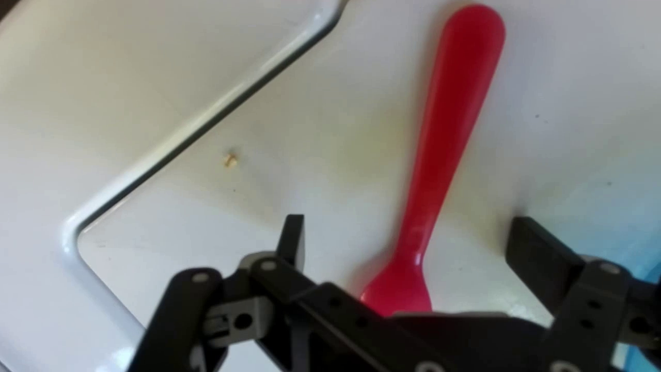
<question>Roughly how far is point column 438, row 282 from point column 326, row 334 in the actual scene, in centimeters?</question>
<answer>9.8cm.</answer>
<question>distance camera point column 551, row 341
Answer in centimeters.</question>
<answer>7.6cm.</answer>
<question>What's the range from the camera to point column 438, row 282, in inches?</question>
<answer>6.6in.</answer>
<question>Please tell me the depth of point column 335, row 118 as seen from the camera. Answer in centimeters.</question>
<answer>15.4cm.</answer>
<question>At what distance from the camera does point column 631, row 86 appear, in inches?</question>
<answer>5.4in.</answer>
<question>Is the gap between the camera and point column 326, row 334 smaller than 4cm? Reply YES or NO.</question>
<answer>NO.</answer>
